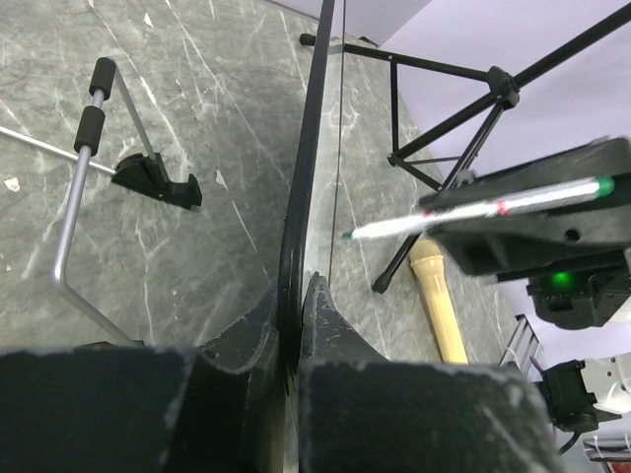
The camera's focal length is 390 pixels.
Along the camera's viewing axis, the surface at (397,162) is 25 in out.
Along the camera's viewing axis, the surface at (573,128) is 29 in out.
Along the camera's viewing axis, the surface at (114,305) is 11 in out.
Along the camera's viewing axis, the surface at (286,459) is 4 in out.
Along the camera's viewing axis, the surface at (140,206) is 13 in out.
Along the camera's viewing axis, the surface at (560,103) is 29 in out.
